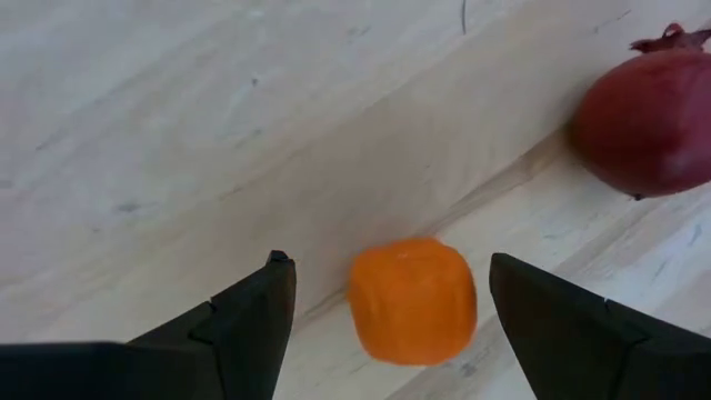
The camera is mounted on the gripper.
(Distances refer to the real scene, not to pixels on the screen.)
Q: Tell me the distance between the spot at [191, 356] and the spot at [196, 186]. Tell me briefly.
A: Approximately 7.8 cm.
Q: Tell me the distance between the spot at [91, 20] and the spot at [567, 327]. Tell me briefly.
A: Approximately 15.1 cm.
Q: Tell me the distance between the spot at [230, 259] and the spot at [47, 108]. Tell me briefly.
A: Approximately 7.2 cm.
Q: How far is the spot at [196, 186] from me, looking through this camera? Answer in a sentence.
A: The camera is 11.9 cm from the spot at [196, 186].
